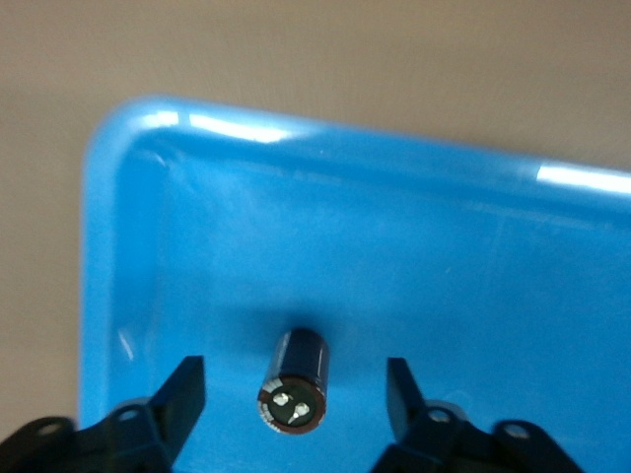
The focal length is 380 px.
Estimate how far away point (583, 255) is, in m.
0.188
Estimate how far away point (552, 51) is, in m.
0.169
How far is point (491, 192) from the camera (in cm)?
17.2
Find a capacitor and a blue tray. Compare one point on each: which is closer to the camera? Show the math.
Capacitor: pixel (292, 394), depth ≈ 16.1 cm
Blue tray: pixel (240, 227), depth ≈ 19.4 cm
Depths: 16.1 < 19.4
Answer: capacitor
